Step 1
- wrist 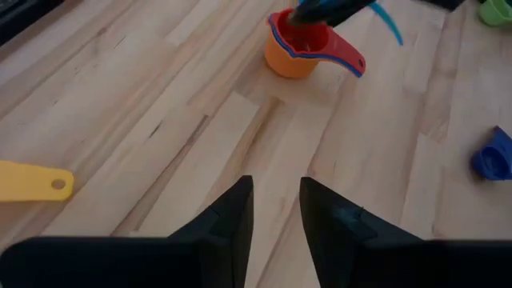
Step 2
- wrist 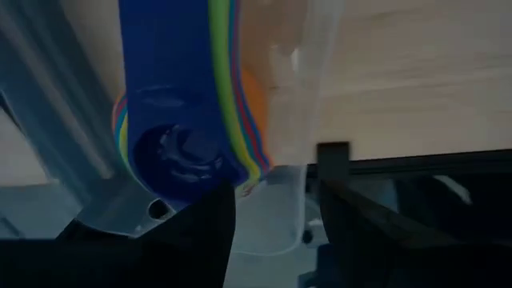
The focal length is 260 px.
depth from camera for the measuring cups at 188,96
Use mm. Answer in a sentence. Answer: The distance between the lens and the measuring cups at 188,96 is 107mm.
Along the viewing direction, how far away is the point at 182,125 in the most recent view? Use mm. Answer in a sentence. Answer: The estimated depth of the point at 182,125 in the most recent view from the camera is 114mm.
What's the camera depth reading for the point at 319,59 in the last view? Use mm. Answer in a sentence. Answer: The point at 319,59 in the last view lies at roughly 170mm from the camera.
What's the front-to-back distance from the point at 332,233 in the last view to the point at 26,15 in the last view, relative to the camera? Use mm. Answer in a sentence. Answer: Depth-wise, the point at 26,15 in the last view exceeds the point at 332,233 in the last view by 68mm.
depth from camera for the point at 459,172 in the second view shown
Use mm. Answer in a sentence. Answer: The range from the camera to the point at 459,172 in the second view shown is 205mm.
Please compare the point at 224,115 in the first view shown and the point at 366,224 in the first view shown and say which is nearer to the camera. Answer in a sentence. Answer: Of the point at 224,115 in the first view shown and the point at 366,224 in the first view shown, the lower depth value goes to the point at 366,224 in the first view shown.
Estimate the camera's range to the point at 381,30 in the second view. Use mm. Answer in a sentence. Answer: The point at 381,30 in the second view appears at a camera distance of 156mm.
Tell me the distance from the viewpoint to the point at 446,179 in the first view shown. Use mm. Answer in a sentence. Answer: Relative to the camera, the point at 446,179 in the first view shown sits at a depth of 378mm.
